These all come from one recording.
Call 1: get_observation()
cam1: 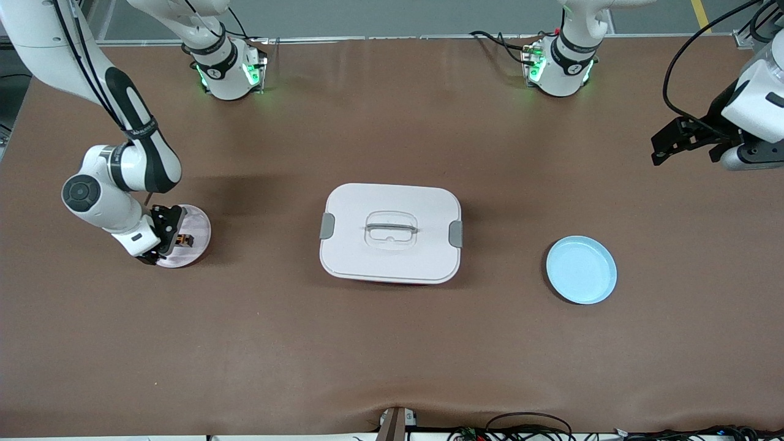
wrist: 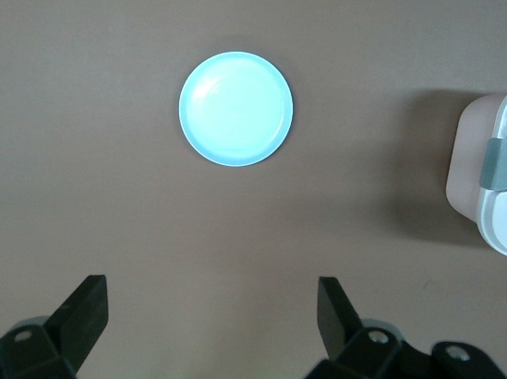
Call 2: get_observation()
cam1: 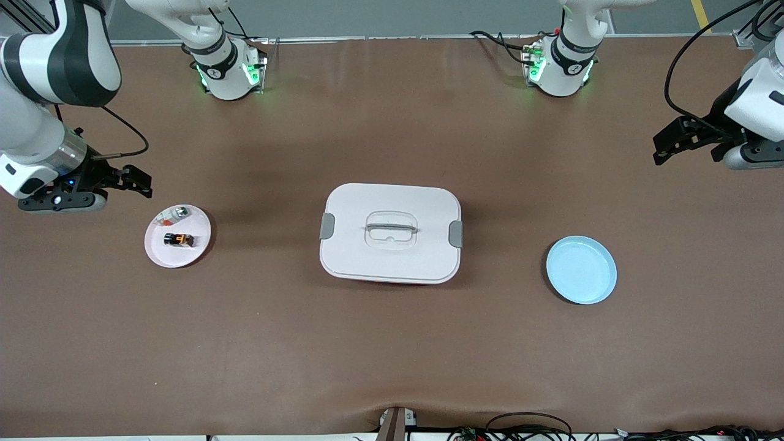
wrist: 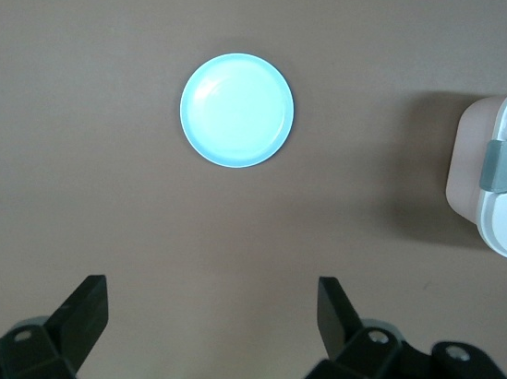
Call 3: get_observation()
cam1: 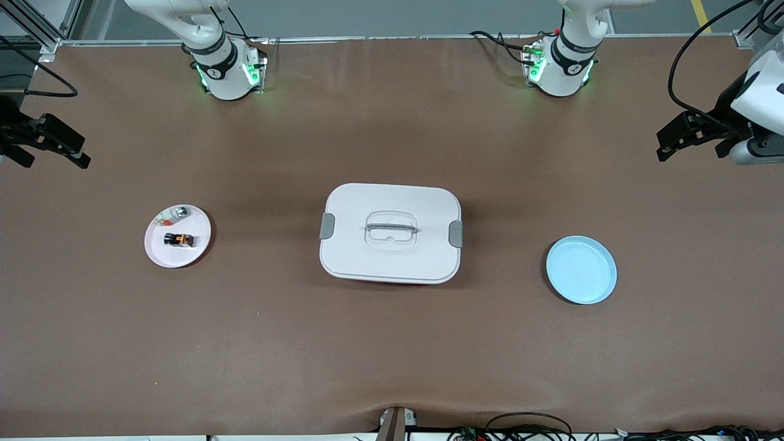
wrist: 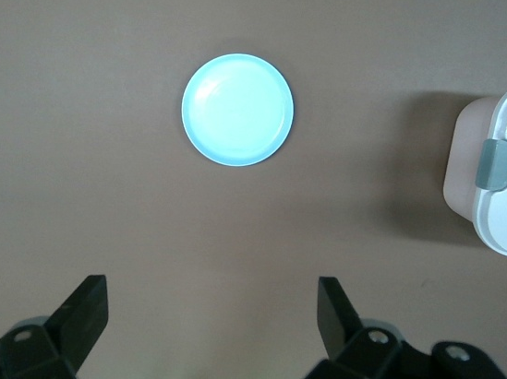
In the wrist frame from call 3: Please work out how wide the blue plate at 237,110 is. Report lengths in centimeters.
18.7 cm or so.

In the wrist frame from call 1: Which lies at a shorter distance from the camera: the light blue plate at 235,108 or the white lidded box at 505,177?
The white lidded box, by the look of it.

